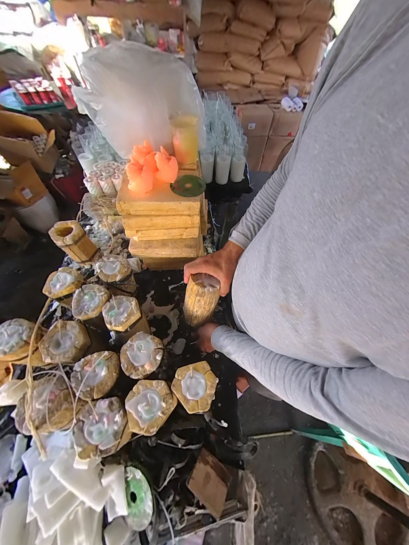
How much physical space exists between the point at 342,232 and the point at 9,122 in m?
2.297

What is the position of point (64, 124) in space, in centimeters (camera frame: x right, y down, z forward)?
(-147.8, -156.7, 192.3)

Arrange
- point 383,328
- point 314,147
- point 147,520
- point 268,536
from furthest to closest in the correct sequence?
1. point 268,536
2. point 147,520
3. point 314,147
4. point 383,328

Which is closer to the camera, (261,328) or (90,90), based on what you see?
(261,328)

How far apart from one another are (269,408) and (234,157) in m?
1.392

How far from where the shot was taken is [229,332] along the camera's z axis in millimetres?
456

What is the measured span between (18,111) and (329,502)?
3.055m

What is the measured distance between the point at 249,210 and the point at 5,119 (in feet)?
6.825

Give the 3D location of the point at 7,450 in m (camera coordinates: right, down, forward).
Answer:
(-0.451, 0.407, 0.418)

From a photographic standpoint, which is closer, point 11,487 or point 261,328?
point 261,328

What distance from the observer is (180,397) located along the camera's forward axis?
370 millimetres

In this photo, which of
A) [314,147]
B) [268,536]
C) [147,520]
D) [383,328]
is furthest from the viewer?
[268,536]

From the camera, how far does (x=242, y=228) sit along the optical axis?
446 mm

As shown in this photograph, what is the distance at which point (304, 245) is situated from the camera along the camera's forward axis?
0.724ft

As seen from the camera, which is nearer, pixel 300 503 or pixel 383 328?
pixel 383 328

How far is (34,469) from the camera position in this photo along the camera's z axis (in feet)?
1.253

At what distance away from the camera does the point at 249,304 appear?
32.4cm

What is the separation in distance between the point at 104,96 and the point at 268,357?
0.625 metres

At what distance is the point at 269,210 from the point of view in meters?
0.430

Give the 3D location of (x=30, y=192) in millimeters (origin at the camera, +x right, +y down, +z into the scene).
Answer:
(-1391, -637, 1457)

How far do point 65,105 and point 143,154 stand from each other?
5.731 ft

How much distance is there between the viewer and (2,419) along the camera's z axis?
440 mm

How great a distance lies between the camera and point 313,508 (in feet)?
2.786
